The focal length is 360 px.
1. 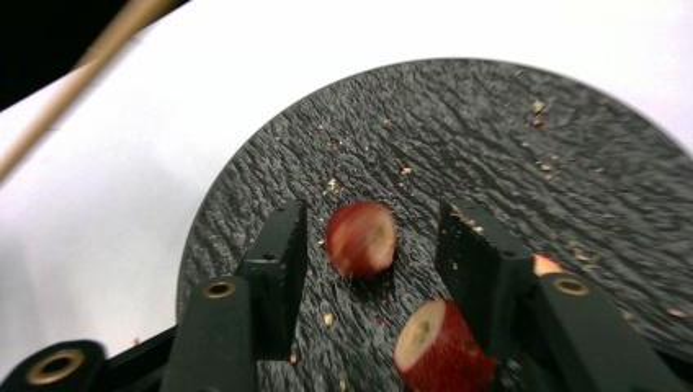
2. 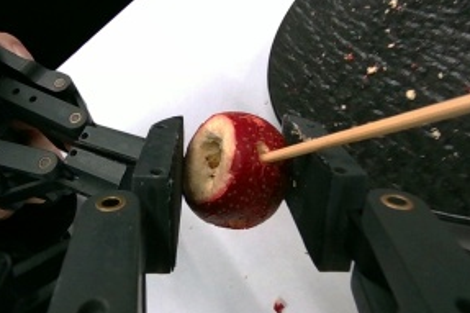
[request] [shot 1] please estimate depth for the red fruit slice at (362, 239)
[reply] About 13.8cm
